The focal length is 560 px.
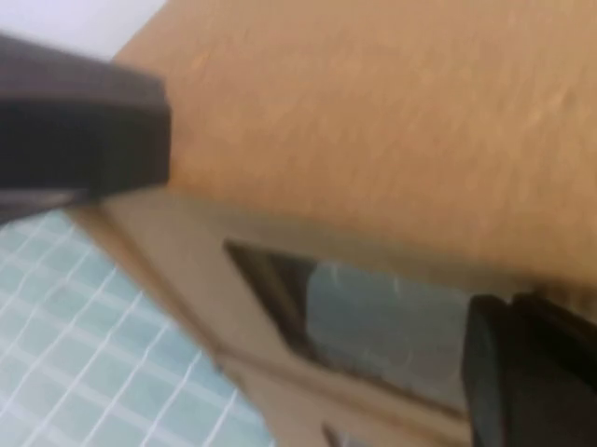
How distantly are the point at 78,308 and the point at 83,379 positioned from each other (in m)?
0.081

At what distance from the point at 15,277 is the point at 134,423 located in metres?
0.252

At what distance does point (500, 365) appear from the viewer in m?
0.087

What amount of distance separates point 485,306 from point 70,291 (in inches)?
20.37

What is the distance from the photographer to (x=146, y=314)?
1.665 feet

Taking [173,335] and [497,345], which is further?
[173,335]

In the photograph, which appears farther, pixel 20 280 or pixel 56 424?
pixel 20 280

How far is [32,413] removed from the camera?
1.554 feet

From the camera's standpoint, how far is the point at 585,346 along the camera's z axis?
90 millimetres

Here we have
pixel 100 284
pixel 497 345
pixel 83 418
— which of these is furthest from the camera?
pixel 100 284

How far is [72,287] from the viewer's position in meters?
0.561

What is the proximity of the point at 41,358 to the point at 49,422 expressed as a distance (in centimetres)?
6.9

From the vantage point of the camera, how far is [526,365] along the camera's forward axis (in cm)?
8.4

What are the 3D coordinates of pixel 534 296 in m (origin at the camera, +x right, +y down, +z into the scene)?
(0.048, 0.013, 0.112)

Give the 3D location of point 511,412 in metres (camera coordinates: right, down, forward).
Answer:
(0.028, 0.023, 0.072)

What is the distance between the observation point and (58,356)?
506 mm

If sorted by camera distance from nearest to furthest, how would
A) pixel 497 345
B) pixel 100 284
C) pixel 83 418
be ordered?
pixel 497 345 → pixel 83 418 → pixel 100 284

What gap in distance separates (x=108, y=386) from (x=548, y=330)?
0.435 m

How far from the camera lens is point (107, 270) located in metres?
0.562

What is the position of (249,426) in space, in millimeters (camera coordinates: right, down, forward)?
(-30, 142, 408)

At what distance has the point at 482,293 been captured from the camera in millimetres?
123

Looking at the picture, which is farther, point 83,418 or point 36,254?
point 36,254

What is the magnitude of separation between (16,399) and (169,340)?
0.142m
